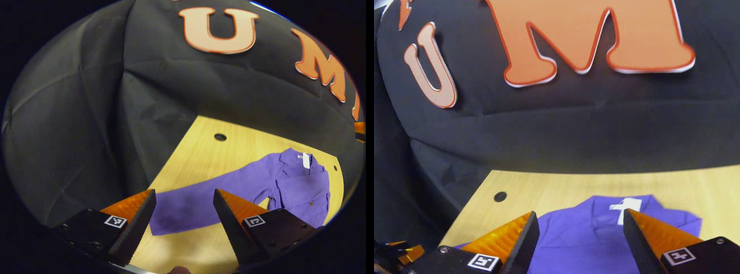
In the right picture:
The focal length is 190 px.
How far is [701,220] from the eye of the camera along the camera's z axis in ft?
0.975

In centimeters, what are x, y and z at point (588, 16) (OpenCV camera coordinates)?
(4.3, -21.0, 21.5)

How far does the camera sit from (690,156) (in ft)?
1.319

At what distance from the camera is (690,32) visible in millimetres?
179

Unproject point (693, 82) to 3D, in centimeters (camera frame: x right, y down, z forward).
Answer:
(24.4, -11.6, 24.6)

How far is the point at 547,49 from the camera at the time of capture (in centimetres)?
27.8

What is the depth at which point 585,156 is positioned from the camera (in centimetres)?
50.9

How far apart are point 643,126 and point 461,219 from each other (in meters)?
0.673

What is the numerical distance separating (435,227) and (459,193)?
467 mm

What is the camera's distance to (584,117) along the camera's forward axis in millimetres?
390

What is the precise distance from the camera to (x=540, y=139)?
0.488 m

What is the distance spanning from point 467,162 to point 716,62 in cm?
90.2

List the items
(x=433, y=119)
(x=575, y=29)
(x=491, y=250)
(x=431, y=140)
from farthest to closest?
(x=431, y=140) → (x=433, y=119) → (x=575, y=29) → (x=491, y=250)

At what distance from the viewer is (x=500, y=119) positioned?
46.1cm

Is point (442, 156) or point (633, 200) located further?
point (442, 156)

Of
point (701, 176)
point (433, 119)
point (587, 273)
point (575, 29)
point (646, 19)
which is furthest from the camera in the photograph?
point (433, 119)

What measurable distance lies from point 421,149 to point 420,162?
6.9 cm

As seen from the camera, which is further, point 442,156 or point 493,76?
point 442,156

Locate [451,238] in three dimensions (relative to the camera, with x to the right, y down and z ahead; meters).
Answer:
(-0.373, 0.386, 0.444)

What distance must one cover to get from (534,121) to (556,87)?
126 millimetres

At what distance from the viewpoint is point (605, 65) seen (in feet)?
0.918

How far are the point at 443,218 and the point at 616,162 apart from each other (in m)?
1.041

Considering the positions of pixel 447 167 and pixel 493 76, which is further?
pixel 447 167
